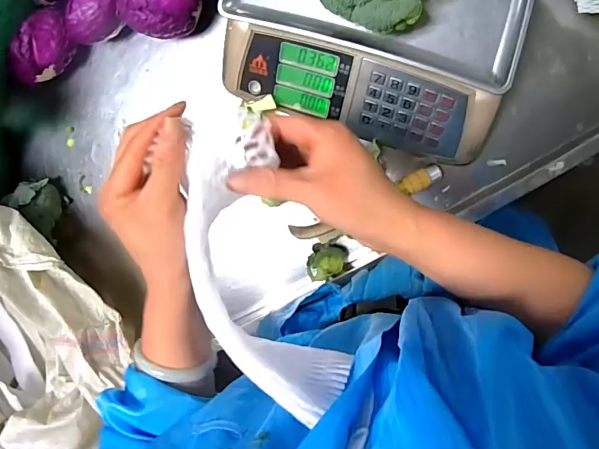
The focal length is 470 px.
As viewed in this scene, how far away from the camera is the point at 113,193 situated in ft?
1.015

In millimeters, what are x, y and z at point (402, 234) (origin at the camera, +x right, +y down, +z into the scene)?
(70, 7, 314)

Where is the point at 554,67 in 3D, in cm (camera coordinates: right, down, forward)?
(33.4, -20.8, 52.5)

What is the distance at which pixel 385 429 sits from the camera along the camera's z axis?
0.650 feet

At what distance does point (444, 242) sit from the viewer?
31.4cm

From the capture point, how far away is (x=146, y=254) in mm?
322

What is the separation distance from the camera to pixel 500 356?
0.789 ft

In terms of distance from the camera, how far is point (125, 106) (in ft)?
2.161

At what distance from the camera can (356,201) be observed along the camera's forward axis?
1.017ft

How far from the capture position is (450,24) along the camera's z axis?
459 mm

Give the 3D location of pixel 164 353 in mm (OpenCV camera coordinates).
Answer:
(-108, 103, 354)

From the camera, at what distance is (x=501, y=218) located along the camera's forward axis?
0.654 m

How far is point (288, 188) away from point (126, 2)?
397 millimetres
